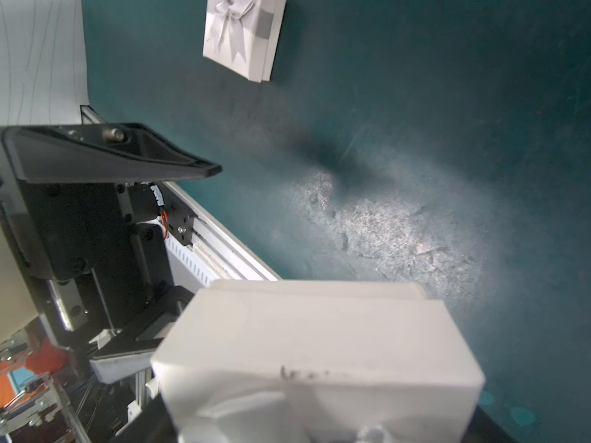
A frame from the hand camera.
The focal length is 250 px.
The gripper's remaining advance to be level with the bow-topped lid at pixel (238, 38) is 22.2 cm.
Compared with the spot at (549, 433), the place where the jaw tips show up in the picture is higher.
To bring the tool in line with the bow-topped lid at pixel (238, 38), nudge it left.
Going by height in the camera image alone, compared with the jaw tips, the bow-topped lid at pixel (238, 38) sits higher.
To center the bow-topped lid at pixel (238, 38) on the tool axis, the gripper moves 6.8 cm to the left and 12.4 cm up.
